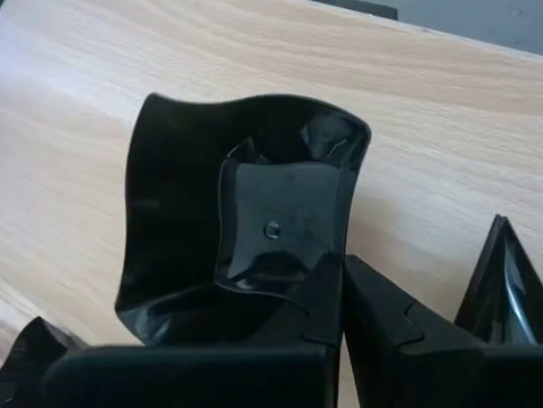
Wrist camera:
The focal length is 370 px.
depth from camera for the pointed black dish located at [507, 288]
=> Estimated at 4.1 inches.
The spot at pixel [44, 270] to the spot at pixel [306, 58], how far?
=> About 6.8 inches apart.
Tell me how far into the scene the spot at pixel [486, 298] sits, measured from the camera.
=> The camera is 4.2 inches from the spot at pixel [486, 298].
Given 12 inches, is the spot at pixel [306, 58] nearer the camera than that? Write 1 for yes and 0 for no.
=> 1
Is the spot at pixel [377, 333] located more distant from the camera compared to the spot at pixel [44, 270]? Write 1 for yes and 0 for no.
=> 0
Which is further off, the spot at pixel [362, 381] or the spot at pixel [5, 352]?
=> I think the spot at pixel [5, 352].
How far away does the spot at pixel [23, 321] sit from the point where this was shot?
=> 16.0 inches from the camera.
